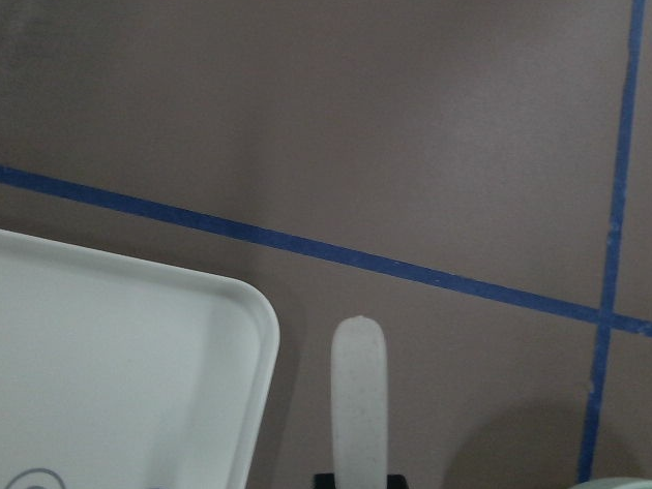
Camera distance of point (186, 79)? Answer in a sentence.

The scene depth at point (186, 79) is 29.5 centimeters.

distance from camera to point (491, 322)? Answer in a sentence.

The camera sees point (491, 322) at a depth of 29.6 centimeters.

Point (279, 340) is less than 50 centimeters from camera, true?

yes

Is point (422, 435) at less than 40 centimeters from the camera?

yes

Please verify whether the lens is less than 70 centimeters from point (462, 167).

yes

Quick one: depth of point (6, 140)? Answer in a sentence.

The estimated depth of point (6, 140) from the camera is 27.5 centimeters.

distance from camera to point (414, 433)? Answer in a sentence.

Point (414, 433) appears at a camera distance of 28.0 centimeters.

What's the as-the-crow-flies distance from point (414, 433) to point (186, 79)? Answer in a sentence.

Going straight from point (414, 433) to point (186, 79) covers 25.2 centimeters.

